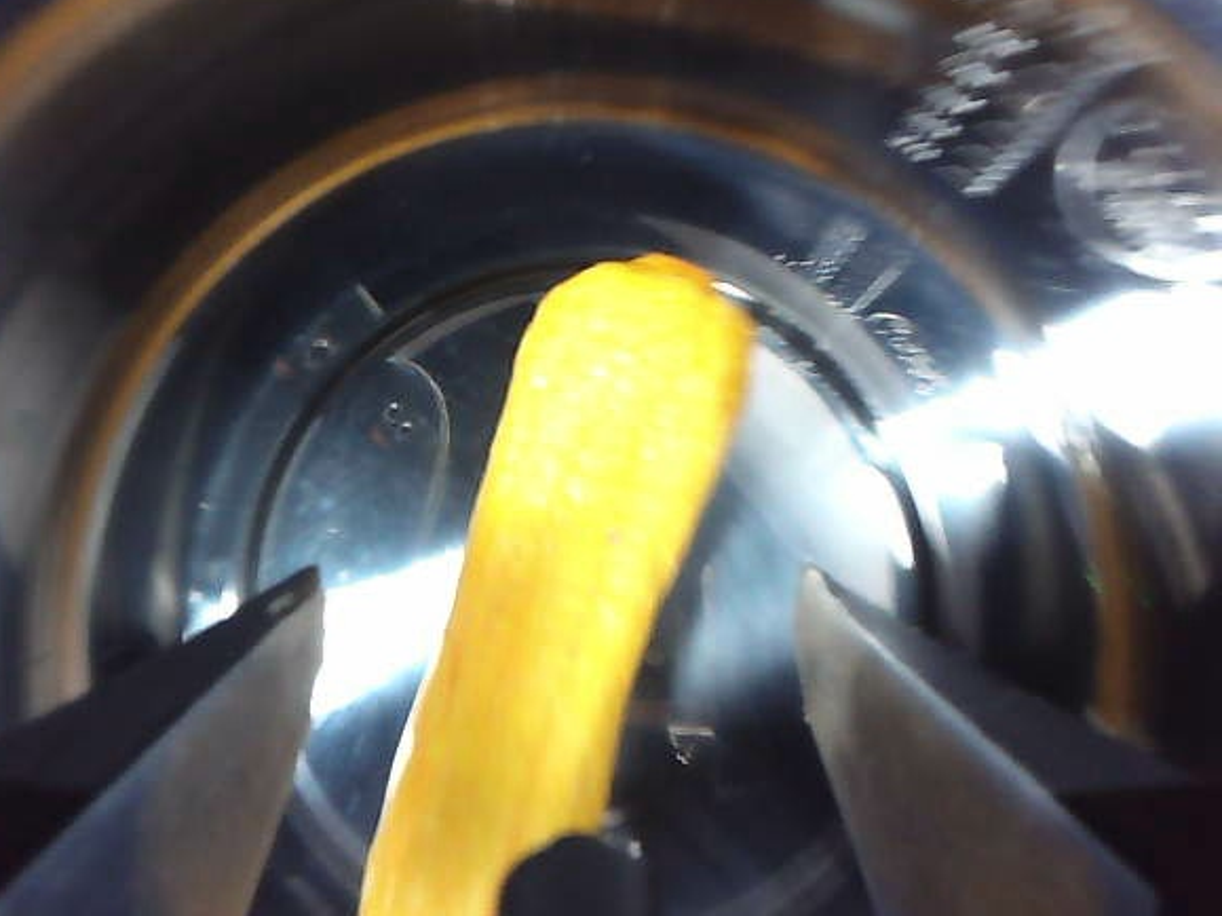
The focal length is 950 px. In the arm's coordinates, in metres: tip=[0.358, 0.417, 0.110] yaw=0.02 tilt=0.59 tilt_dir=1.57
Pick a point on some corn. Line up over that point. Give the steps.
Corn: pixel (581, 560)
Where the gripper would land: (562, 591)
Gap right in the picture ~ 0.003 m
Gap up in the picture ~ 0.004 m
Picture right, in the arm's axes = (cos(yaw), sin(yaw)) = (cos(0.02), sin(0.02)) = (1.000, 0.020)
Picture up, in the arm's axes = (-sin(yaw), cos(yaw)) = (-0.020, 1.000)
Move = gap right * picture right + gap up * picture up = 0.003 * (1.000, 0.020) + 0.004 * (-0.020, 1.000) = (0.003, 0.004) m
New position = tip + move = (0.358, 0.417) + (0.003, 0.004) = (0.361, 0.421) m
Distance to move = sqrt(0.003**2 + 0.004**2) = 0.005 m
Lined up before the move (within 0.02 m)? 0.005 < 0.02, so yes
